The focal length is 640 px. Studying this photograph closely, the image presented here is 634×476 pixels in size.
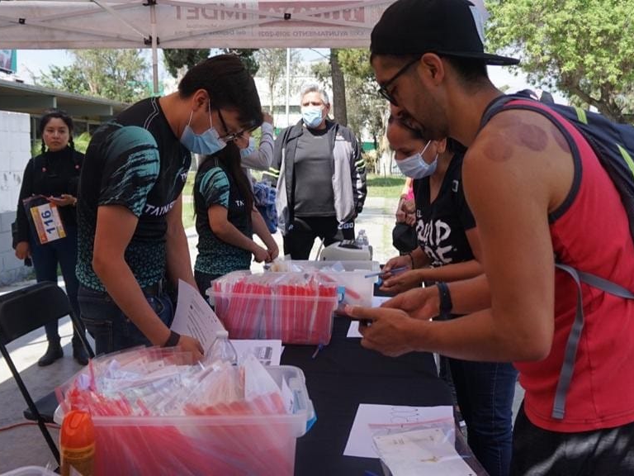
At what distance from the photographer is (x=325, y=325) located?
2.17 m

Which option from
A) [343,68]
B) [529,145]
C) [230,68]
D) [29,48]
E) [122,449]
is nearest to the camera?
[529,145]

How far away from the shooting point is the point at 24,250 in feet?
14.4

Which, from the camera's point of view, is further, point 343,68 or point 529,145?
point 343,68

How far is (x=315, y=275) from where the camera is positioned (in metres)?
2.36

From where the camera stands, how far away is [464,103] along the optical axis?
44.2 inches

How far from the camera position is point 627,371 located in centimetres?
112

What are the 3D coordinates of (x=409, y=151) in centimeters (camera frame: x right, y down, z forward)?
(36, -33, 248)

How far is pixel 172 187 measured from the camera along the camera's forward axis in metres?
1.92

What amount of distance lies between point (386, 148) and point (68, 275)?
90.6ft

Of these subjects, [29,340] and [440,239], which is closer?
[440,239]

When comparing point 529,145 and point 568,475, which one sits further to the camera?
point 568,475

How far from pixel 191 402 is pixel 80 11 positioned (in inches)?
164

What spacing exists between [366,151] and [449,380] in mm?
36938

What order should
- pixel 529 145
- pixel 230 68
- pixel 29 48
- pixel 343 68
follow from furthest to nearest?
pixel 343 68, pixel 29 48, pixel 230 68, pixel 529 145

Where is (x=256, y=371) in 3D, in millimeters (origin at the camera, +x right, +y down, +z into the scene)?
(-112, 248, 1202)

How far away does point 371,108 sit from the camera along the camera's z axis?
3718 cm

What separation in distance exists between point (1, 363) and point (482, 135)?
14.1 feet

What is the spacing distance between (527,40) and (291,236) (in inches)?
766

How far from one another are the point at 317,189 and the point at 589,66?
18.9 meters

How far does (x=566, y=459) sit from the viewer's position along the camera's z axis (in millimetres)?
1159

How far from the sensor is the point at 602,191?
1.04 metres

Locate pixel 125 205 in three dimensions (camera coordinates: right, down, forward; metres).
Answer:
(-0.48, -0.08, 1.62)
